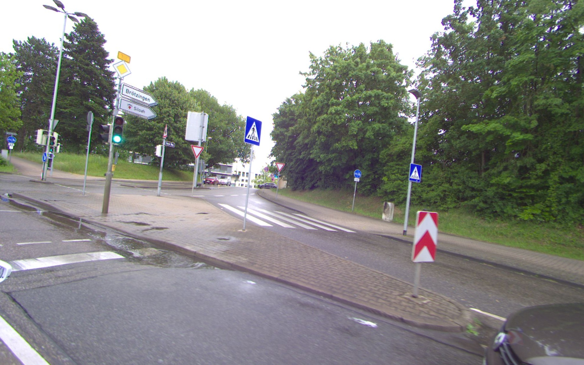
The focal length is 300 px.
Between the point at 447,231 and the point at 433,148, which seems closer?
the point at 447,231

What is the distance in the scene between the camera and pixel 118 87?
9457 mm

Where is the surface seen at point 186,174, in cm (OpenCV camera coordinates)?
(-1957, -287, 5527)

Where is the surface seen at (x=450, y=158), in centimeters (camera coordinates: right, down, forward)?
(1158, -229, 2211)

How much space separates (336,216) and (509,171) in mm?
9393

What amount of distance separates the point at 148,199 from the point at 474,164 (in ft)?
70.6

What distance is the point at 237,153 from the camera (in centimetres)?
6751

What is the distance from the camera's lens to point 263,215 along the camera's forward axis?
1452cm

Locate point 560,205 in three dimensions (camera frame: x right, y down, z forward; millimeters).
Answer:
(12830, 701, 14436)

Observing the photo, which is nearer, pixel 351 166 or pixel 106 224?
pixel 106 224

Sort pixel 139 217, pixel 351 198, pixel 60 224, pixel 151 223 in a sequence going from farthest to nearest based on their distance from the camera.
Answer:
pixel 351 198 → pixel 139 217 → pixel 151 223 → pixel 60 224

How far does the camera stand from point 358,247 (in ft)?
30.5

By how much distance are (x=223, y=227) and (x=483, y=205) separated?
14.3 m

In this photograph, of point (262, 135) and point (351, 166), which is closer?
point (262, 135)

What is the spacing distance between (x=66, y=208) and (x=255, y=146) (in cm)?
635

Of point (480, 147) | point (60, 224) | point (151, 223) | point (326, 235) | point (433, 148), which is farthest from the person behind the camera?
point (433, 148)

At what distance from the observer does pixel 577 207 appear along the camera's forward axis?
14.3 m

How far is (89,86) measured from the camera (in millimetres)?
43763

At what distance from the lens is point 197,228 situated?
871 centimetres

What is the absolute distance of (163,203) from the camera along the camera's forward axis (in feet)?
45.4

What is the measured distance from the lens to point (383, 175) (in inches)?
949

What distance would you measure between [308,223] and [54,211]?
9405 mm

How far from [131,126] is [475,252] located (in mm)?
44775
